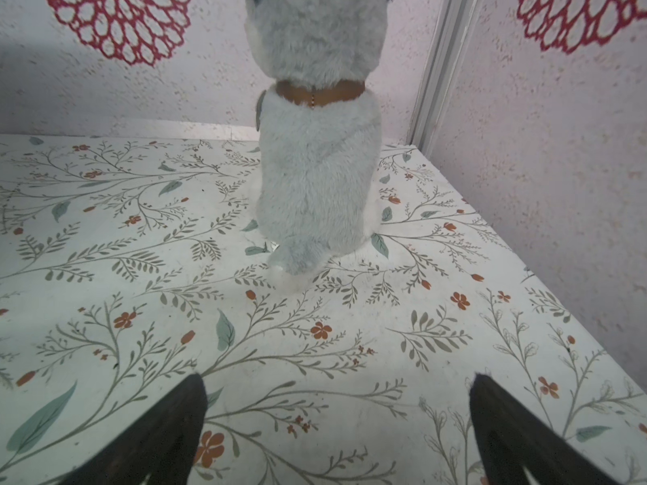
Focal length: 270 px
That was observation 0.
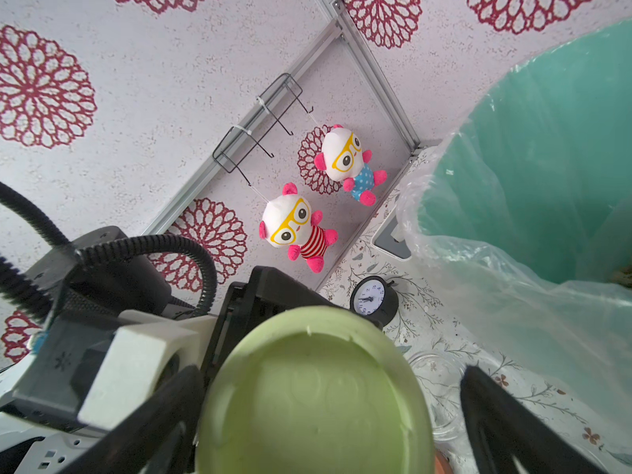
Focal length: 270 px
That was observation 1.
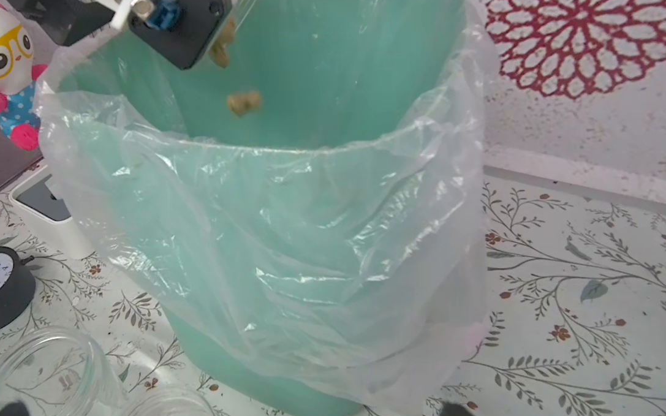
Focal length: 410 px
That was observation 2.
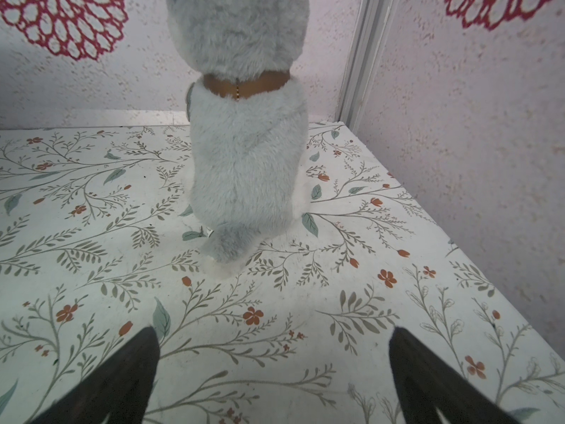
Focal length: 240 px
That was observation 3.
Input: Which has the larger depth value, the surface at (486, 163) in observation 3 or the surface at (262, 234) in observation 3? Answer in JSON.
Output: {"value": "surface at (486, 163) in observation 3"}
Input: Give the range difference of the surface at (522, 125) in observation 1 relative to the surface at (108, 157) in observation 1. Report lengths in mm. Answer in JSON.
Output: {"value_mm": -284}
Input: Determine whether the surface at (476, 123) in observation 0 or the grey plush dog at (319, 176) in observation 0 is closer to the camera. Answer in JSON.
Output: {"value": "grey plush dog at (319, 176) in observation 0"}
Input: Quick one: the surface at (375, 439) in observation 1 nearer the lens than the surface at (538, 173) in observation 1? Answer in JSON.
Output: {"value": true}
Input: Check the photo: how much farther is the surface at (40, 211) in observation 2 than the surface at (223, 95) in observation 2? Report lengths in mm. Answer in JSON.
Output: {"value_mm": 74}
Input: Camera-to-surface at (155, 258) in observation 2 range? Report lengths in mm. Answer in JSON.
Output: {"value_mm": 189}
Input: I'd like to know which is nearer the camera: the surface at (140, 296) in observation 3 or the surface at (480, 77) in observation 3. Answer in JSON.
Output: {"value": "surface at (140, 296) in observation 3"}
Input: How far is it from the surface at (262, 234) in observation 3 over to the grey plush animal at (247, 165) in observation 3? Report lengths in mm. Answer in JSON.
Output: {"value_mm": 63}
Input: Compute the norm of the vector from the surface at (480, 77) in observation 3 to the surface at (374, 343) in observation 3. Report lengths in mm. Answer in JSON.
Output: {"value_mm": 289}
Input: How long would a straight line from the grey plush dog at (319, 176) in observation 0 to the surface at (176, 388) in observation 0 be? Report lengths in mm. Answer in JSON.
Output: {"value_mm": 159}
